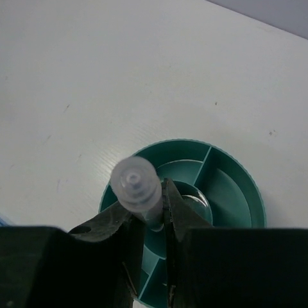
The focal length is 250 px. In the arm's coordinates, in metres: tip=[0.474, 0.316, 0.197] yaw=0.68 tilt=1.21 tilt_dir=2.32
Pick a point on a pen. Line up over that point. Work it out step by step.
Pen: at (138, 183)
Where the gripper would land: (187, 213)
Error right in the picture ≈ 0.011 m (measured in the arm's xy plane; from this camera angle, the point appears left of the landing spot)
Error up in the picture ≈ -0.014 m (measured in the arm's xy plane; from this camera angle, the point appears above the landing spot)
Picture right, in the arm's axes = (cos(yaw), sin(yaw)) = (cos(0.68), sin(0.68)) = (0.778, 0.629)
Picture up, in the arm's axes = (-sin(yaw), cos(yaw)) = (-0.629, 0.778)
Move = error right · picture right + error up · picture up = 0.011 · (0.778, 0.629) + (-0.014) · (-0.629, 0.778) = (0.017, -0.004) m
Goal = tip + move = (0.474, 0.316) + (0.017, -0.004) = (0.491, 0.312) m
Distance to move = √(0.017² + (-0.004)²) = 0.017 m
Lined up before moving (within 0.02 m)? 0.017 < 0.02, so yes
